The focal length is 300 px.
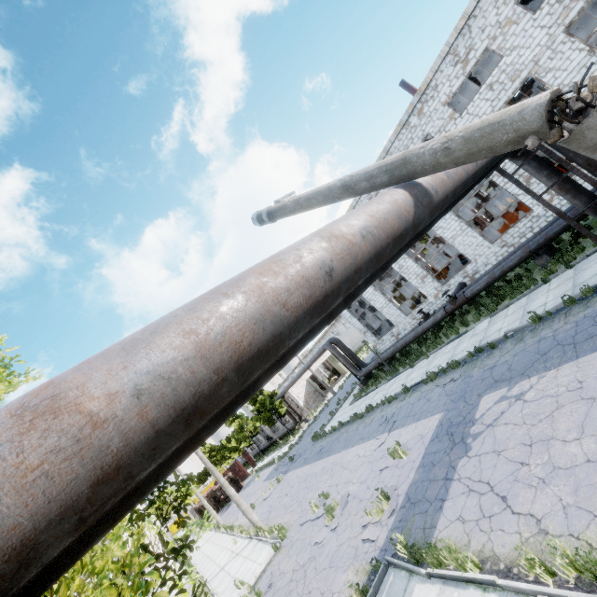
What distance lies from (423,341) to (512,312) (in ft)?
27.8

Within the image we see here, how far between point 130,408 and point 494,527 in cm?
757

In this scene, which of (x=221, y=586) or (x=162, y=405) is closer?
(x=162, y=405)

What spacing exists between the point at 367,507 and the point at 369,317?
76.8 feet

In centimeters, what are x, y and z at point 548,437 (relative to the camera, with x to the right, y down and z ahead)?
(538, 299, 644)

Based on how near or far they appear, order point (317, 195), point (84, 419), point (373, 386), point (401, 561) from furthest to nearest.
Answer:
1. point (373, 386)
2. point (401, 561)
3. point (317, 195)
4. point (84, 419)

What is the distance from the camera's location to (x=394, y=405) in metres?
16.5

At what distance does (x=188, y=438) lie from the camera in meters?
2.10

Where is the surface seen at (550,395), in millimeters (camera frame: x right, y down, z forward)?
(6195, 2393, 7328)

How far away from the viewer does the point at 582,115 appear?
2.35 meters

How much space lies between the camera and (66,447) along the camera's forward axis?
40.9 inches

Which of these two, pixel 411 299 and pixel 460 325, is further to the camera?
pixel 411 299

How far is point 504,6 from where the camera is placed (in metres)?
14.2

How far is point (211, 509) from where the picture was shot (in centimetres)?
3139

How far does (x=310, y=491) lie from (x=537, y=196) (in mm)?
17119

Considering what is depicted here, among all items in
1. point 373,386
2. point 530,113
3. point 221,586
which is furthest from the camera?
point 373,386

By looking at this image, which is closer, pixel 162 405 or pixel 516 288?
pixel 162 405

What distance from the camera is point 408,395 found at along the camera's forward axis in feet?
51.6

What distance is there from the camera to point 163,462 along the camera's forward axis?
1.97 metres

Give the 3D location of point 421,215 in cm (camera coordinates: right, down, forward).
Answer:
(128, -87, 311)

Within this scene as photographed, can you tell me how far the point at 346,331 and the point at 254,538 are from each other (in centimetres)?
4756

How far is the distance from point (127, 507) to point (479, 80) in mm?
35885

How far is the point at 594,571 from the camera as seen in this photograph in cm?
397
